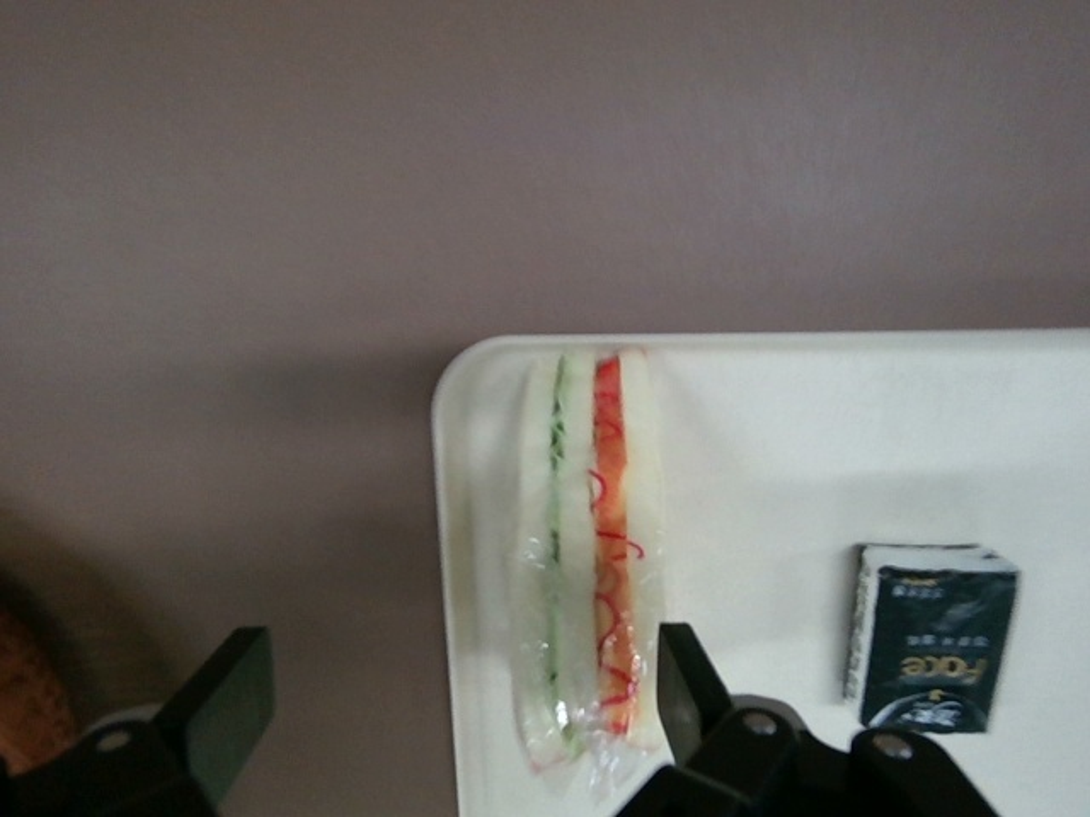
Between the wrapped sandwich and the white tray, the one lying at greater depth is the white tray.
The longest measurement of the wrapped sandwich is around 155 millimeters.
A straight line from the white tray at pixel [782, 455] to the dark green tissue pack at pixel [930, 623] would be 85 millimeters long.
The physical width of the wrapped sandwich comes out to 55 millimeters.
